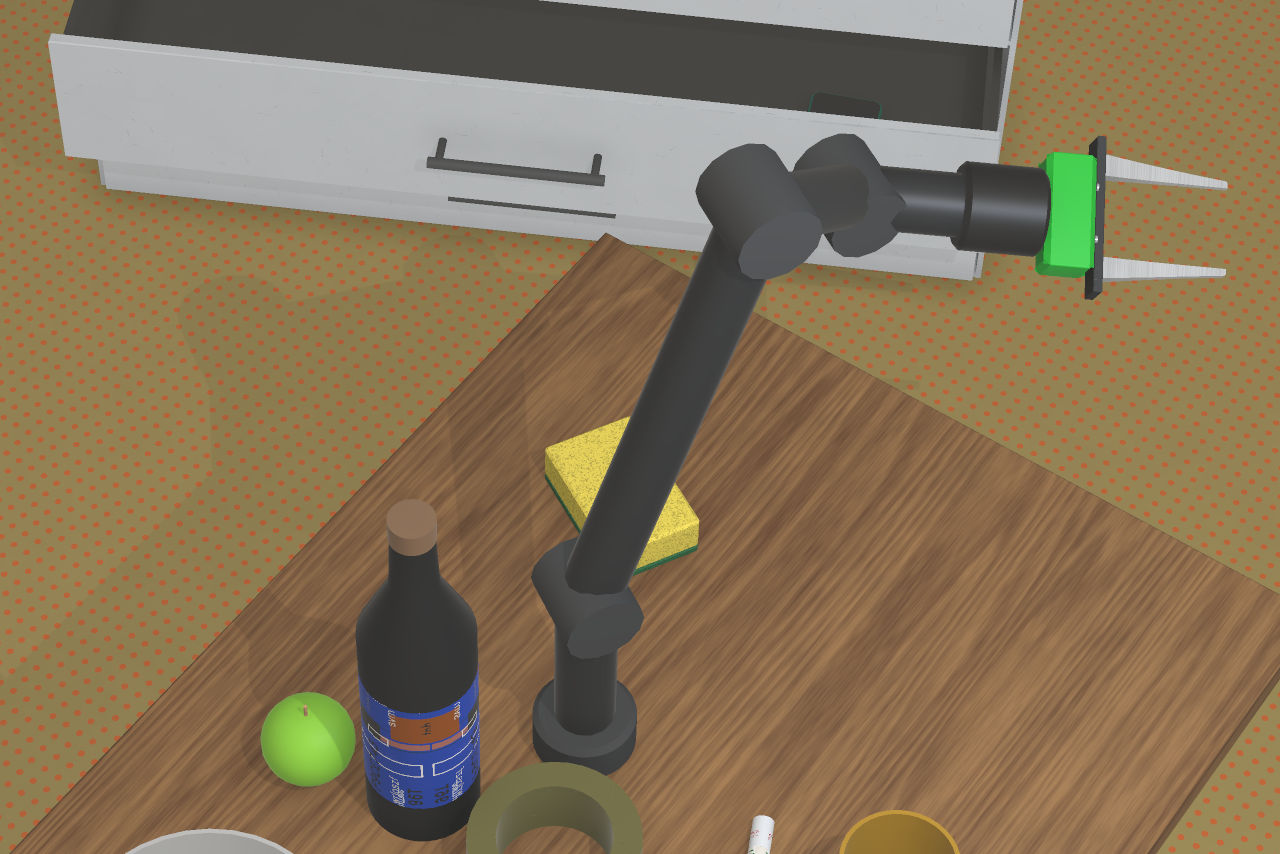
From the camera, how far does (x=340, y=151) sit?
10.739 ft

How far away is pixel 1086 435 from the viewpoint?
3.36m

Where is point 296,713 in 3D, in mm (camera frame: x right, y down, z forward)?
(-226, 188, 2262)

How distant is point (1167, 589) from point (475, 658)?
1.769 feet

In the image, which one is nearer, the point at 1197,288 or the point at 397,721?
the point at 397,721

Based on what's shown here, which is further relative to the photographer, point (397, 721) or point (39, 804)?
point (39, 804)

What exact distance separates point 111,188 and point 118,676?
1.973 ft

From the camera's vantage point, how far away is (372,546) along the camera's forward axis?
2421 millimetres

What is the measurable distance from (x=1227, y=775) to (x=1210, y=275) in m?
1.03

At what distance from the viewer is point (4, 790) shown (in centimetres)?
307.4

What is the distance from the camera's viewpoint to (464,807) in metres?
2.26

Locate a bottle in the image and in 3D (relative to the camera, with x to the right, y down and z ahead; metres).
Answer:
(418, 688), at (-0.137, 0.162, 2.131)

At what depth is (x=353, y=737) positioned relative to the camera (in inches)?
89.67

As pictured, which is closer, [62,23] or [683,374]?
[683,374]

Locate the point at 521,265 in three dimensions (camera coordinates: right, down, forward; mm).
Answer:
(-120, -163, 3481)

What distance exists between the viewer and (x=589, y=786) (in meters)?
2.24

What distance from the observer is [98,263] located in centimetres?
346.9

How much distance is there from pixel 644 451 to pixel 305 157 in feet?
4.18
